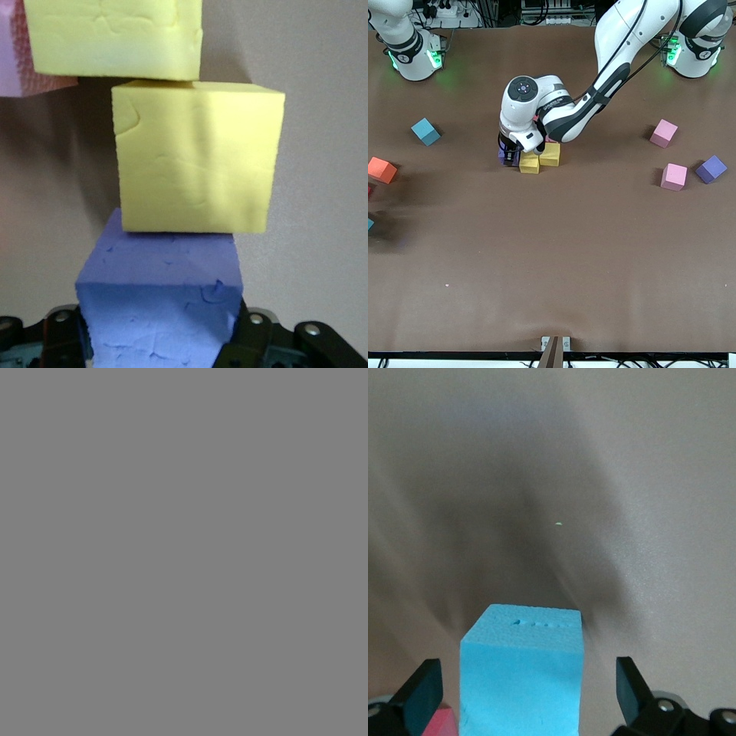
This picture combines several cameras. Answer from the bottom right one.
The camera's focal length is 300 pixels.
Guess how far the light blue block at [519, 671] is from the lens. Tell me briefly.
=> Along the camera's viewing axis, the light blue block at [519, 671] is 129 millimetres out.
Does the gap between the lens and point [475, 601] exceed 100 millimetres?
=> Yes
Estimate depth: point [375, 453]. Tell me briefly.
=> From the lens, point [375, 453] is about 180 millimetres away.
